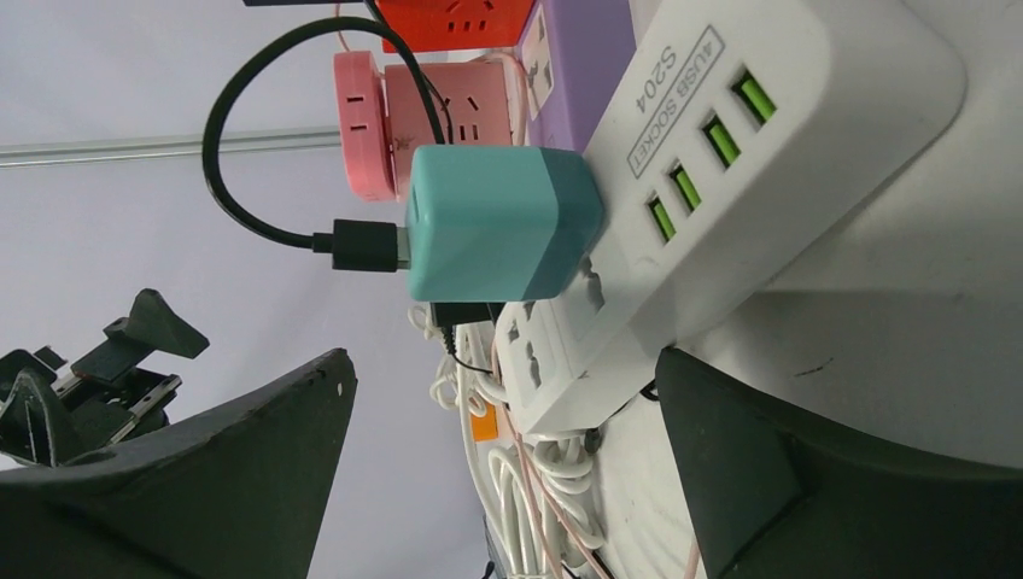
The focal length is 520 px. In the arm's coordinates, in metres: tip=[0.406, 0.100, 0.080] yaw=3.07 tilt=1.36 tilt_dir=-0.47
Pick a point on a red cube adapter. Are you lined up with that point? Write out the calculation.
Red cube adapter: at (487, 30)
Going straight down, the gripper lands at: (568, 348)
Gap right in the picture ≈ -0.119 m
Gap up in the picture ≈ 0.081 m
Picture right, in the arm's axes = (cos(yaw), sin(yaw)) = (cos(3.07), sin(3.07)) = (-0.997, 0.072)
Picture up, in the arm's axes = (-sin(yaw), cos(yaw)) = (-0.072, -0.997)
Move = gap right * picture right + gap up * picture up = -0.119 * (-0.997, 0.072) + 0.081 * (-0.072, -0.997) = (0.113, -0.089) m
Target = tip + move = (0.406, 0.100) + (0.113, -0.089) = (0.519, 0.011) m
Length of the move = sqrt(0.113^2 + (-0.089)^2) = 0.144 m
Lined up (within 0.02 m)? 0.144 >= 0.02, so no
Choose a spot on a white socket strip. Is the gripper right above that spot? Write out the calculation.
White socket strip: at (787, 97)
Going straight down, the gripper lands at: (568, 348)
Gap right in the picture ≈ 0.047 m
Gap up in the picture ≈ 0.076 m
Picture right, in the arm's axes = (cos(yaw), sin(yaw)) = (cos(3.07), sin(3.07)) = (-0.997, 0.072)
Picture up, in the arm's axes = (-sin(yaw), cos(yaw)) = (-0.072, -0.997)
Move = gap right * picture right + gap up * picture up = 0.047 * (-0.997, 0.072) + 0.076 * (-0.072, -0.997) = (-0.052, -0.072) m
Target = tip + move = (0.406, 0.100) + (-0.052, -0.072) = (0.354, 0.028) m
Length of the move = sqrt((-0.052)^2 + (-0.072)^2) = 0.089 m
Lined up (within 0.02 m)? 0.089 >= 0.02, so no
